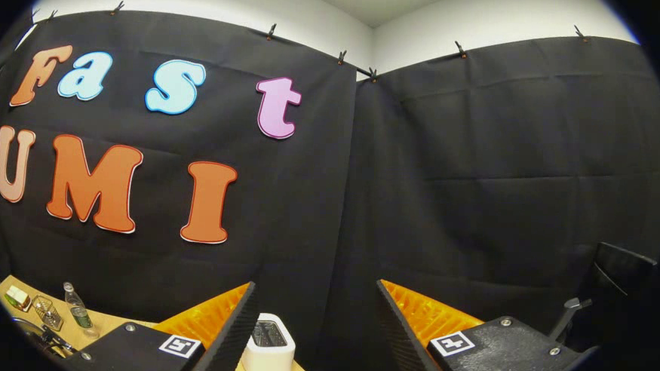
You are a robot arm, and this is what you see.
point (287, 7) depth:
151 cm
sensor-to-point (228, 142) distance:
72 cm
range to point (360, 97):
107 cm
point (459, 182) depth from viewpoint:
66 cm
